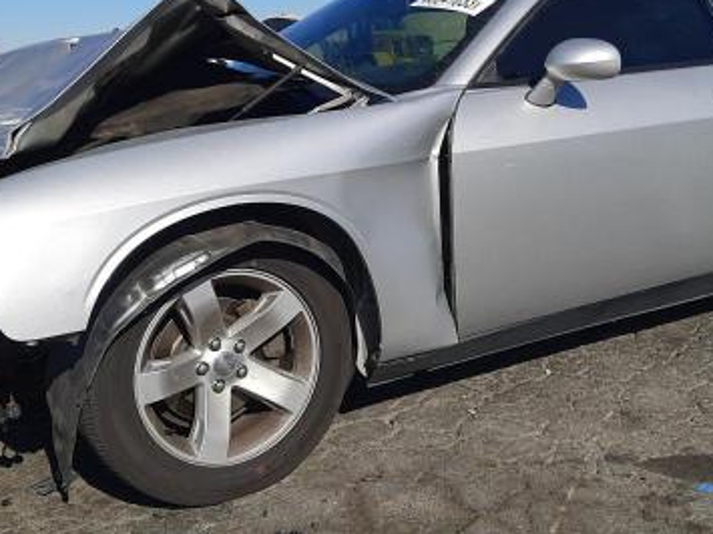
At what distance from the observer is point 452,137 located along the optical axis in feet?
10.3

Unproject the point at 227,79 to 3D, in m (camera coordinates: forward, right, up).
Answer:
(3.39, -0.42, 0.62)

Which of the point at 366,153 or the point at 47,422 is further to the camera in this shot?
the point at 47,422

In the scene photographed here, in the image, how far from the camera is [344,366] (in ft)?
10.3

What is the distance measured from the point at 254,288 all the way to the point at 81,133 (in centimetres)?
72

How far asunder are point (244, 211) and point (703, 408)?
1.77 meters

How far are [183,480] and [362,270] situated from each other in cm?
80

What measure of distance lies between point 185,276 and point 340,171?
1.82 ft

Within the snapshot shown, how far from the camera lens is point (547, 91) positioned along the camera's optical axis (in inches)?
128

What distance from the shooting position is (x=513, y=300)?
3.35m

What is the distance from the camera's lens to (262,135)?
2.96 metres

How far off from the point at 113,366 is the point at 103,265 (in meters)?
0.29

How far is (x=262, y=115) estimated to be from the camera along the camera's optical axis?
3273mm

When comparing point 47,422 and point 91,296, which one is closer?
point 91,296

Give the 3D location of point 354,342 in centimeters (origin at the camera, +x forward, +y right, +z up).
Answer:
(320, 0, -23)

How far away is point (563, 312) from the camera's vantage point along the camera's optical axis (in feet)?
11.6

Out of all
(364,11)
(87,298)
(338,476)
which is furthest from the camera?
(364,11)

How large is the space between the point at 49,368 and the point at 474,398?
5.04ft

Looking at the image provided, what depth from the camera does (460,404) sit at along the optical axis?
145 inches

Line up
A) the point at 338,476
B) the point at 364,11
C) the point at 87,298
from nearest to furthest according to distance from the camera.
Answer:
the point at 87,298, the point at 338,476, the point at 364,11

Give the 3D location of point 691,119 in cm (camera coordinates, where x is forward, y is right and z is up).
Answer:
(361, 122, 54)

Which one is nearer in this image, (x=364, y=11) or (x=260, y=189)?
(x=260, y=189)

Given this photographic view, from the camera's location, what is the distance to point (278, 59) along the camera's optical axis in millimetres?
3130
